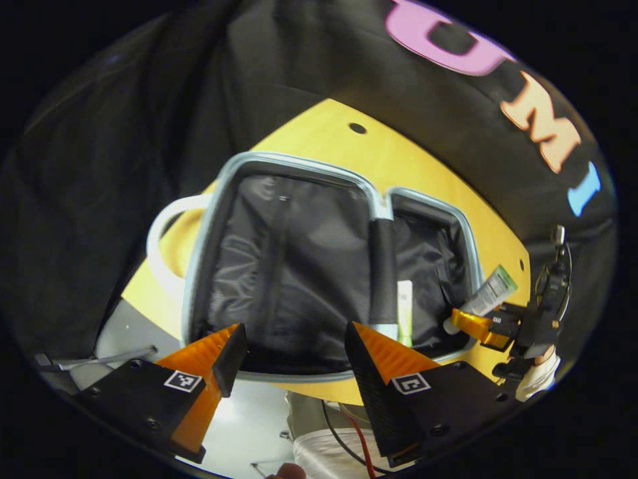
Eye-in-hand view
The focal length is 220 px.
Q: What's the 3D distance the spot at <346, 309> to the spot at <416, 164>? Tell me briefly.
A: My estimate is 19.0 in.
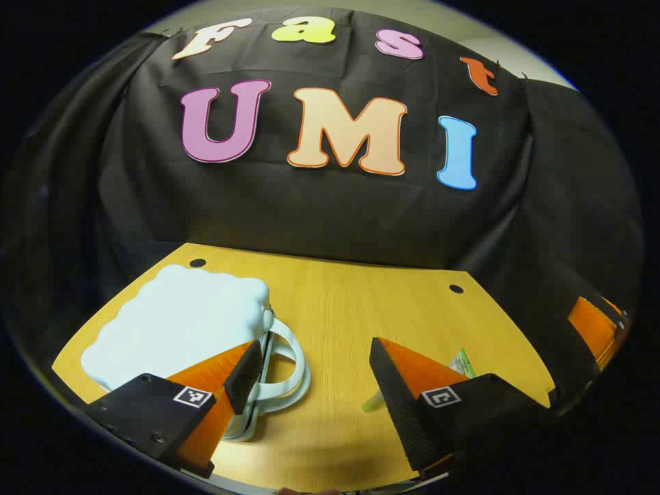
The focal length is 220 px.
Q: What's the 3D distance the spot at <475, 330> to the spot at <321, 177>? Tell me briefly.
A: My estimate is 27.1 in.
